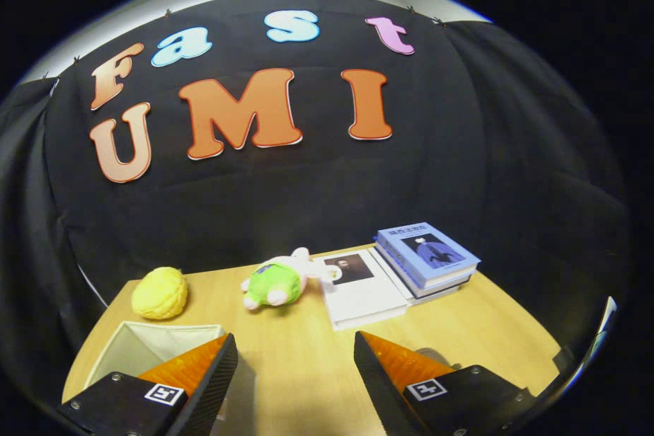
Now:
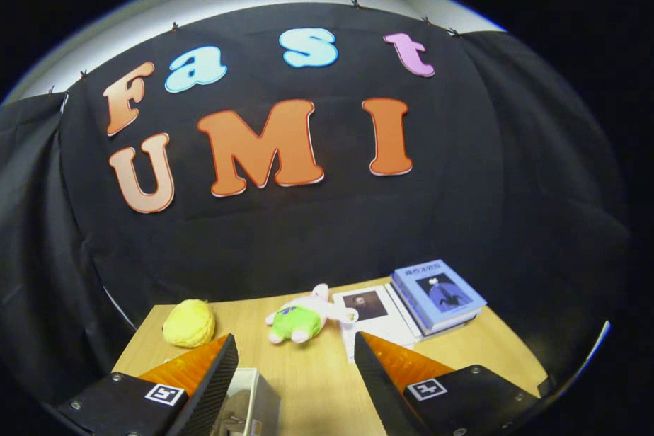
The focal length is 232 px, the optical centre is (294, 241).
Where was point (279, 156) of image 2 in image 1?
[258, 118]
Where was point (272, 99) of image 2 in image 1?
[253, 68]
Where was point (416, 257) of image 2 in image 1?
[400, 221]
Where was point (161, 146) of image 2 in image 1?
[141, 115]
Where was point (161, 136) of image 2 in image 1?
[142, 105]
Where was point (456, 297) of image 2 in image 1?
[446, 255]
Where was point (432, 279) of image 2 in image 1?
[419, 238]
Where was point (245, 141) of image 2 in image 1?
[224, 105]
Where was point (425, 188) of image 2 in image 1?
[405, 154]
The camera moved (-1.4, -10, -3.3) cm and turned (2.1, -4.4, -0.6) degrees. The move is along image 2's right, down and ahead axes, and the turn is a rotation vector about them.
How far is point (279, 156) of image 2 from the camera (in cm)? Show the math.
In image 1: (258, 118)
Lens distortion: too large to triangulate
Depth by eye: about 64.5 cm
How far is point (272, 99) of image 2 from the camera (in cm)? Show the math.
In image 1: (253, 68)
Lens distortion: too large to triangulate
Depth by eye: about 56.5 cm
